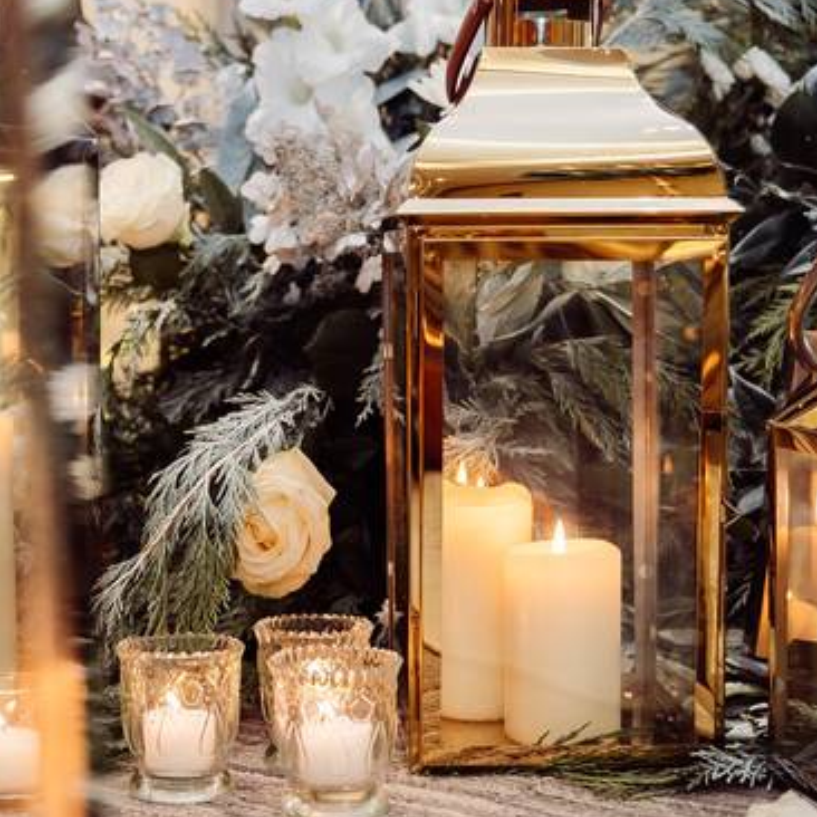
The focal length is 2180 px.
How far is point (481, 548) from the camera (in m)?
1.092
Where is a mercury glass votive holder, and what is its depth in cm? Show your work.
Location: (179, 713)
Opposite edges: (177, 802), (184, 635)
Span in the image = √((184 − 177)² + (802 − 635)²) = 167 px
True span ≈ 8.2 cm
Distance = focal length × true span / span in the image = 2180 × 8.2 / 167 = 107.0 cm
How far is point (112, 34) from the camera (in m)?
1.331
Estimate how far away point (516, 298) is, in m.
1.065
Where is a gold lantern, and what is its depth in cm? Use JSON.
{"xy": [559, 400], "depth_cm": 107.6}
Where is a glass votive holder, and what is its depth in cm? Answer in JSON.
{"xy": [335, 731], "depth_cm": 103.4}
